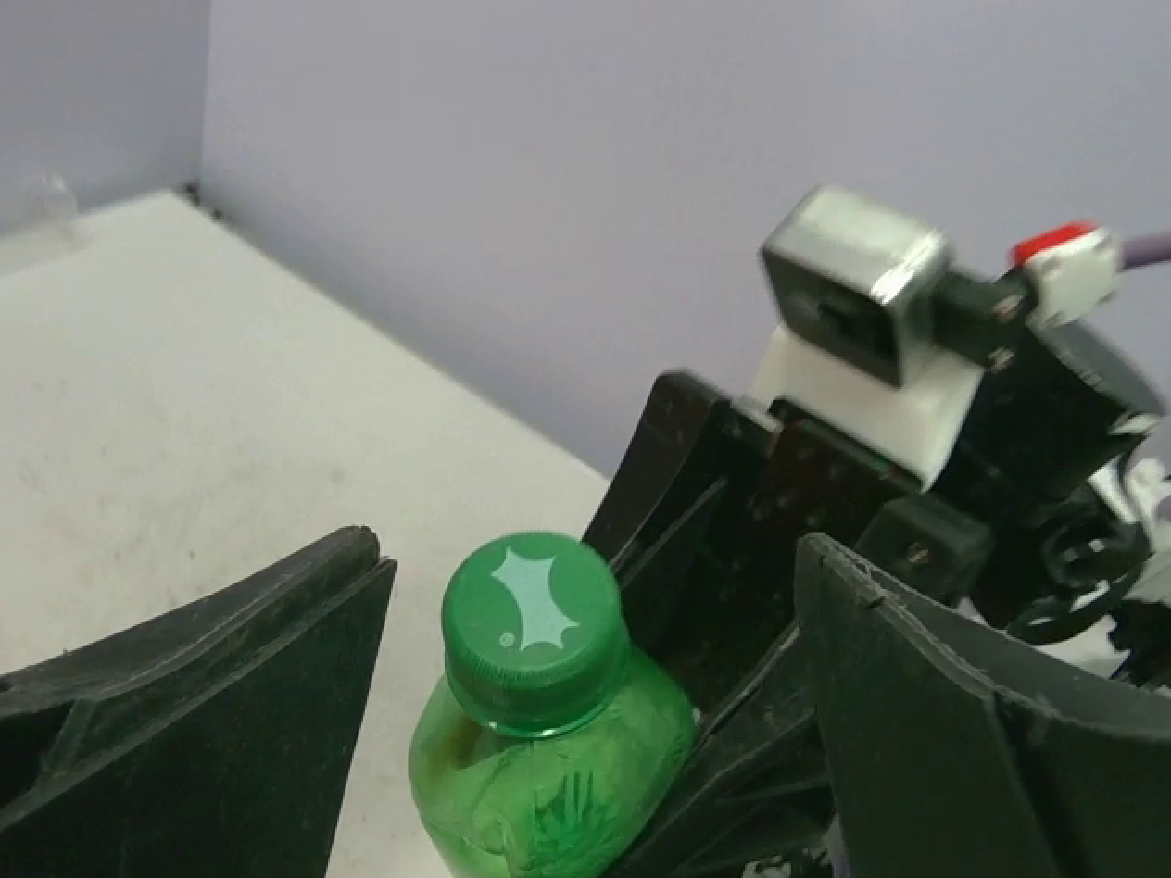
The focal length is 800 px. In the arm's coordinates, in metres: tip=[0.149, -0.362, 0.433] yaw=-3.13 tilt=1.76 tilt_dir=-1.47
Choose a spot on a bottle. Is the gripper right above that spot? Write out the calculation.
Bottle: at (554, 730)
Where the gripper would land: below the image
Gap right in the image: about 0.002 m
Gap up in the image: about -0.030 m (measured parallel to the ground, though from here the point appears above the landing spot)
Image right, in the arm's axes = (cos(yaw), sin(yaw)) = (cos(-3.13), sin(-3.13)) = (-1.000, -0.012)
Image up, in the arm's axes = (-sin(yaw), cos(yaw)) = (0.012, -1.000)
Move = gap right * image right + gap up * image up = 0.002 * (-1.000, -0.012) + (-0.030) * (0.012, -1.000) = (-0.002, 0.030) m
Goal = tip + move = (0.149, -0.362) + (-0.002, 0.030) = (0.147, -0.332) m
Length of the move = sqrt((-0.002)^2 + 0.030^2) = 0.030 m
Lined up (within 0.02 m)? 0.030 >= 0.02, so no
